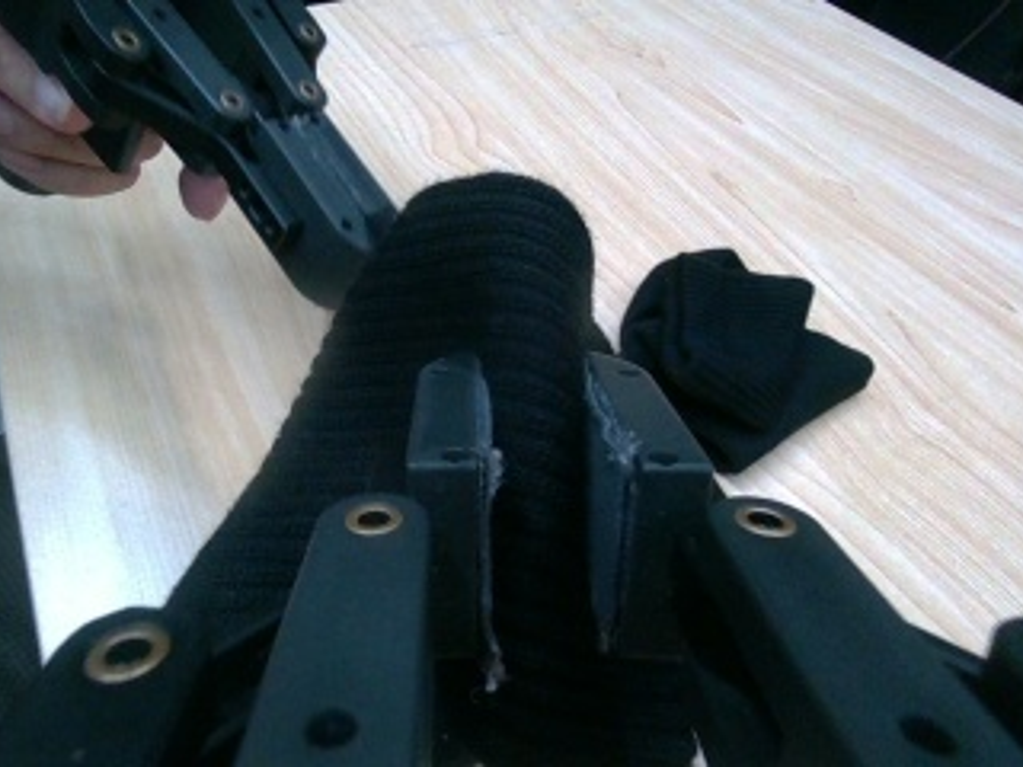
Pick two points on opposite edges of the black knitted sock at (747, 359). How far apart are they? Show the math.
Physical size: about 8.1 cm
Edge pixels: (669, 260), (800, 426)
Apparent size = sqrt((800 - 669)^2 + (426 - 260)^2) = 211 px
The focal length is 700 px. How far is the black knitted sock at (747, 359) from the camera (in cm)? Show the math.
Distance = focal length * physical size / apparent size = 700 * 8.1 / 211 = 26.9 cm
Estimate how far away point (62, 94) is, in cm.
16.3
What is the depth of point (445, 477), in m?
0.072
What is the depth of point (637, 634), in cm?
7.9
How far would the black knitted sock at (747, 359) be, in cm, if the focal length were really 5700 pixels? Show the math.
Distance = focal length * physical size / apparent size = 5700 * 8.1 / 211 = 218.8 cm
